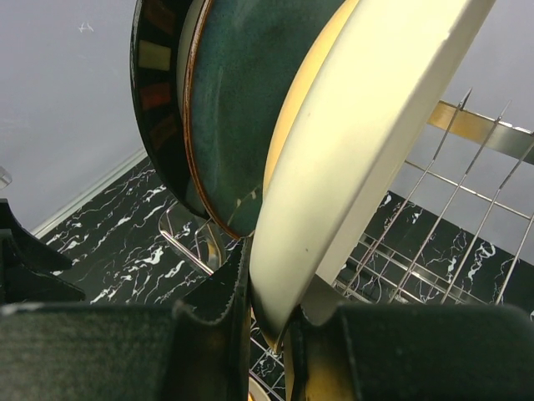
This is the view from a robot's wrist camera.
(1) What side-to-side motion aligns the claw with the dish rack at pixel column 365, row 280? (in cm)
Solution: 16.1 centimetres right
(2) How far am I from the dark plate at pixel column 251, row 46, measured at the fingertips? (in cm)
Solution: 10.5 centimetres
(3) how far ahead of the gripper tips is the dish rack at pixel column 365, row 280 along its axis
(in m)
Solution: 0.170 metres
